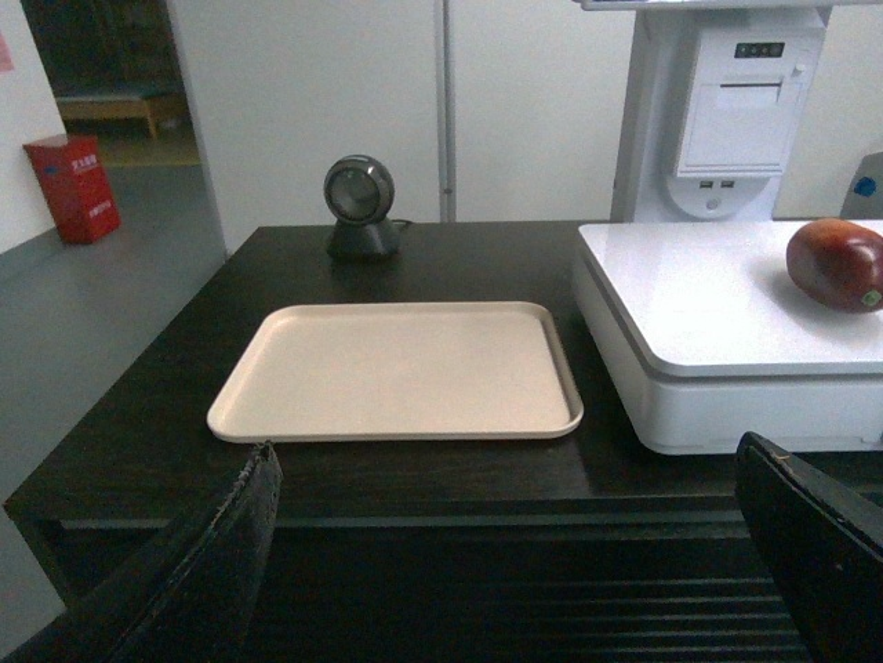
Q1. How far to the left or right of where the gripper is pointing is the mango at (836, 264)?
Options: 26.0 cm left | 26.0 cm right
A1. 26.0 cm right

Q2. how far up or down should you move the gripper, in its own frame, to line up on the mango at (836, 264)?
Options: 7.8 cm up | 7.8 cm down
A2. 7.8 cm down

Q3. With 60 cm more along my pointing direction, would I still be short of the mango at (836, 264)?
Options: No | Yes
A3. No

